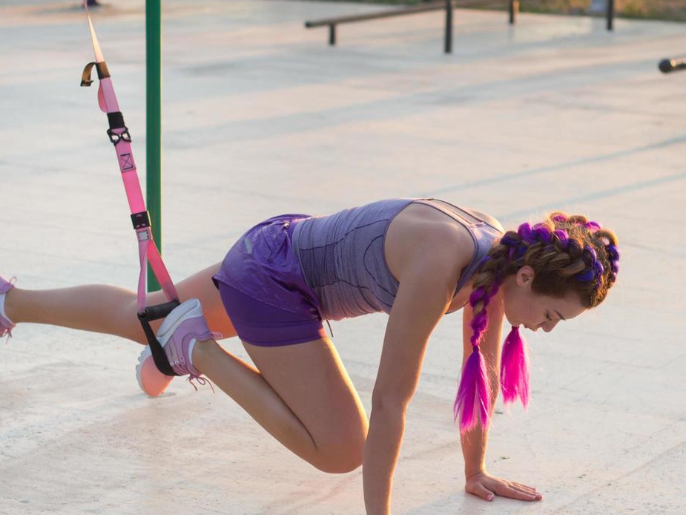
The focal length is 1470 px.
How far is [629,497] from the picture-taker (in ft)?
13.9

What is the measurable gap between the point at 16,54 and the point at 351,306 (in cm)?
1065

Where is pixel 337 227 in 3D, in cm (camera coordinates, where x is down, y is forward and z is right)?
(-8, 399, -1)

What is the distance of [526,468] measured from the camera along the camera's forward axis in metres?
4.48

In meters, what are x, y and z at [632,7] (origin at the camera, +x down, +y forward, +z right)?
(-3.39, 19.86, 3.92)

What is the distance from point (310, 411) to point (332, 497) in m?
0.33

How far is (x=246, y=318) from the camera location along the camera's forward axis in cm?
410

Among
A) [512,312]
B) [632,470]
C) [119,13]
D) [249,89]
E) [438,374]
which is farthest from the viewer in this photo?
[119,13]

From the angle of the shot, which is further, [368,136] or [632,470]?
[368,136]

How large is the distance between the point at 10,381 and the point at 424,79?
27.8 ft

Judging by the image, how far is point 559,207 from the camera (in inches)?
319

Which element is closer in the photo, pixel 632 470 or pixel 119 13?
pixel 632 470

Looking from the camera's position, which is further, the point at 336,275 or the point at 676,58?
the point at 676,58

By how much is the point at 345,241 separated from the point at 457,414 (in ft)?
1.80

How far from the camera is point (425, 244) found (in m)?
3.70

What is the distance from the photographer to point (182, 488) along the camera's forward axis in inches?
169

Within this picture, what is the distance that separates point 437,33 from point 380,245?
44.3 feet

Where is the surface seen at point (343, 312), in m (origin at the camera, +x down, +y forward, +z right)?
(0.15, 4.08, 0.00)

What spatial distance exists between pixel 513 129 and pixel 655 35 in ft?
23.0

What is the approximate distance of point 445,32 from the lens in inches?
627

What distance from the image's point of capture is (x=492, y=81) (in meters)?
13.2

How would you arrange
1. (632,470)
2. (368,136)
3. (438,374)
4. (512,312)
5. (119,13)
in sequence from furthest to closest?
(119,13) → (368,136) → (438,374) → (632,470) → (512,312)

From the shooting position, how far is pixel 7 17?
1745 centimetres
